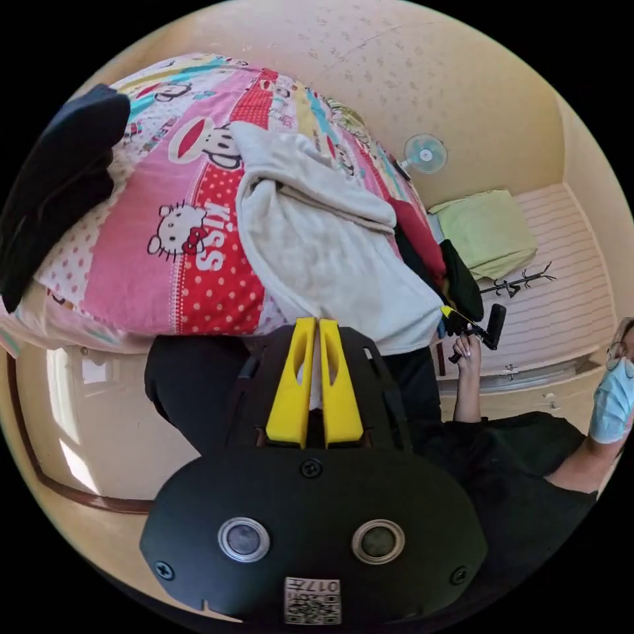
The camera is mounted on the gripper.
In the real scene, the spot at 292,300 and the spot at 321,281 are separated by 4.6 in, point to point.
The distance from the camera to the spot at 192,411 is 9.5 in.
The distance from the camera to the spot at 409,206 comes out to 33.3 in.
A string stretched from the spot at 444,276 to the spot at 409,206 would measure 17.1 in.
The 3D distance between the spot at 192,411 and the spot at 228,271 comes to 9.6 in.
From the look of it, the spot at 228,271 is 11.6 in from the camera.
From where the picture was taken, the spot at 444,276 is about 34.4 in away.
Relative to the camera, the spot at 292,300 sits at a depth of 13.3 in.
